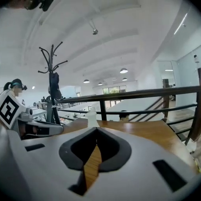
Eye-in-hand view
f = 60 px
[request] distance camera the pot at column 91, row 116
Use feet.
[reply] Measured from the camera, the pot at column 91, row 116 is 1.0 feet away.
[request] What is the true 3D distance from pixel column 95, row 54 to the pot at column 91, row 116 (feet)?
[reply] The 3D distance between pixel column 95, row 54 and the pot at column 91, row 116 comes to 14.0 feet.
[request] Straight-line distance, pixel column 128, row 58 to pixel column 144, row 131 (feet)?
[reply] The distance of pixel column 128, row 58 from pixel column 144, row 131 is about 15.5 feet.
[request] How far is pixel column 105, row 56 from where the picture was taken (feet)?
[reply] The camera sees pixel column 105, row 56 at a depth of 11.5 feet.
